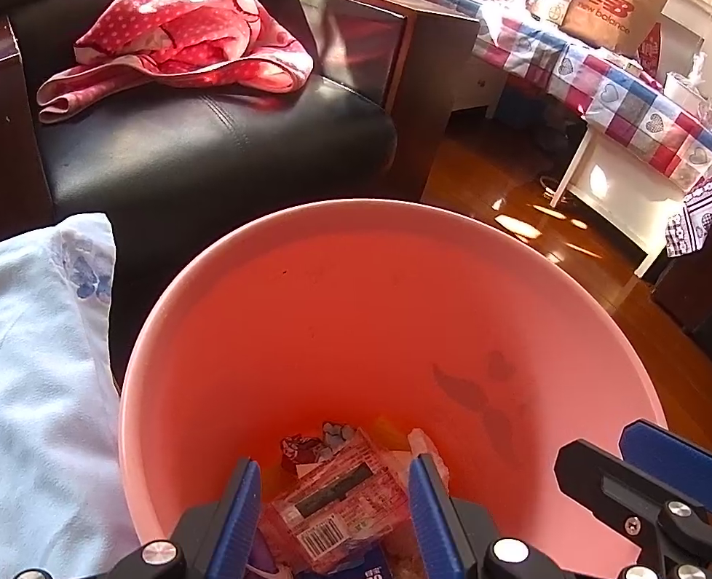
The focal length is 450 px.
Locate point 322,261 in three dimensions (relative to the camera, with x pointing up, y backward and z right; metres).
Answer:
(0.015, -0.233, -0.017)

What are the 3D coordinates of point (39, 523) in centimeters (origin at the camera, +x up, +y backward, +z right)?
(-8.2, -11.8, -11.7)

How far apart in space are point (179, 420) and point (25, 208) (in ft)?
1.377

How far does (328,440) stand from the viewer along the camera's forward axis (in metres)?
0.312

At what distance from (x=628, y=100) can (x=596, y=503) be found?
127.3cm

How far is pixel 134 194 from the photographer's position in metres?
0.503

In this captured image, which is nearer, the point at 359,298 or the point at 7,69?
the point at 359,298

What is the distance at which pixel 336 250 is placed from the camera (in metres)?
0.232

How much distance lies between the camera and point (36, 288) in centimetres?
18.6

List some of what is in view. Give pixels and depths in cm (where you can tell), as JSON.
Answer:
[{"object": "barcode", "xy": [322, 538], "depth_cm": 22.5}, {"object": "checked cloth", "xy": [611, 80], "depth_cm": 101.0}, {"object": "pink plastic bin", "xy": [356, 298], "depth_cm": 25.7}, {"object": "red dotted blanket", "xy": [181, 44], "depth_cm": 66.2}, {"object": "black leather armchair", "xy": [196, 131], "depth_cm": 58.0}, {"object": "paper bag", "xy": [618, 4]}]

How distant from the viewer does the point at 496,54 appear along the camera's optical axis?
123.2cm

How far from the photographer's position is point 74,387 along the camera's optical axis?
160 millimetres

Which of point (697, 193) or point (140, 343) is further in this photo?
point (697, 193)

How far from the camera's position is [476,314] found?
259mm

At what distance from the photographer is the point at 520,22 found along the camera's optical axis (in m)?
1.128

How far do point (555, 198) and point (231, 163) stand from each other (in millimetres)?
1108

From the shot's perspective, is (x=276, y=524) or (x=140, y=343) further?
(x=276, y=524)

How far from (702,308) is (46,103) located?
5.222 feet
